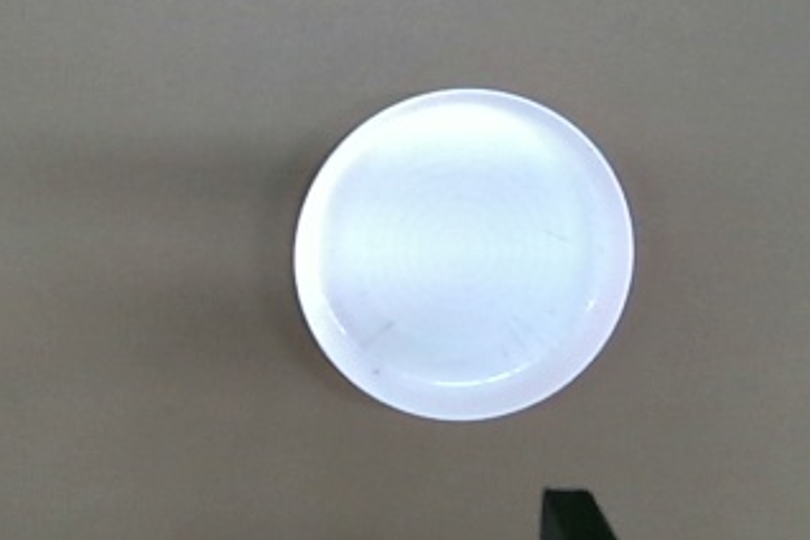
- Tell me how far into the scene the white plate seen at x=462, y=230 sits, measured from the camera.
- ~54.9 centimetres
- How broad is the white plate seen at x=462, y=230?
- ~18.6 centimetres
